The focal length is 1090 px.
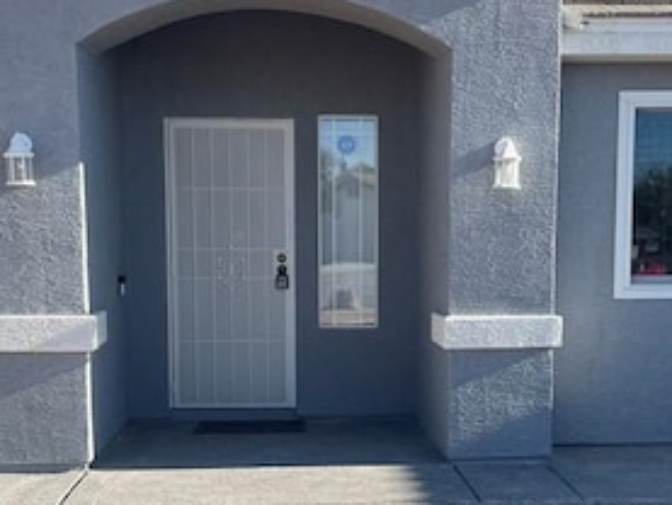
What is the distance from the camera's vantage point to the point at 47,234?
789 cm

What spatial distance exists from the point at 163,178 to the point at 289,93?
135cm

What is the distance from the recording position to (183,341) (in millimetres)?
9993

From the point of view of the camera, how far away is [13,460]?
7937 millimetres

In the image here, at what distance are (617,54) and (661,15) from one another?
47cm

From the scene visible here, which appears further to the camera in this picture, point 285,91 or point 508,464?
point 285,91

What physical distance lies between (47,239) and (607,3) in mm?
4702

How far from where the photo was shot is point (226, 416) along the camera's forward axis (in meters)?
9.96

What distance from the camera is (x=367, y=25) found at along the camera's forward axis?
8594 mm

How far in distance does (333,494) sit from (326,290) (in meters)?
3.03

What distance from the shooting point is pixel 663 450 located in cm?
866

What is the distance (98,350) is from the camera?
8.37m

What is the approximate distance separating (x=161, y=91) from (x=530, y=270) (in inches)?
150

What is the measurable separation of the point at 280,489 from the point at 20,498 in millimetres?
1735

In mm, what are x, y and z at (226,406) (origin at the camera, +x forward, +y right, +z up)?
(10020, -1007, -1425)

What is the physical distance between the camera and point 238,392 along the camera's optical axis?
10025 mm

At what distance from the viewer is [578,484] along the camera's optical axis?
7.49 meters

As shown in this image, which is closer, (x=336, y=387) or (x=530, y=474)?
(x=530, y=474)

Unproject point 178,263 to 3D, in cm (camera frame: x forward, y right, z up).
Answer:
(998, -142, -11)

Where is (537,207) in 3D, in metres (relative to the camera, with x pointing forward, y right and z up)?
(8.10, 1.49, 0.32)

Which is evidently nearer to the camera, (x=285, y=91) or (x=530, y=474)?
(x=530, y=474)
